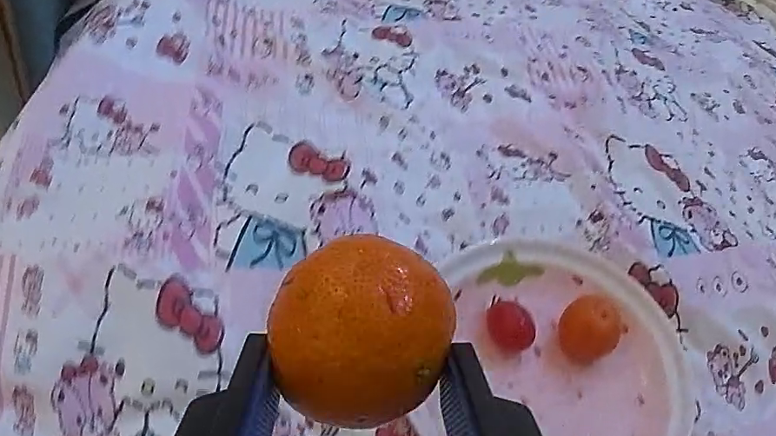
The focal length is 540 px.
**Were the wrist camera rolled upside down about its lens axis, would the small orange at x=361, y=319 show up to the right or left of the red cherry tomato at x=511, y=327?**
right

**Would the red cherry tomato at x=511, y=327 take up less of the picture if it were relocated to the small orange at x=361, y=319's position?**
no

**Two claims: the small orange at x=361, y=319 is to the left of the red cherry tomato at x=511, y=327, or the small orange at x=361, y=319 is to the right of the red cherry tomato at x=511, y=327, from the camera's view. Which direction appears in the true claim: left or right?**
left

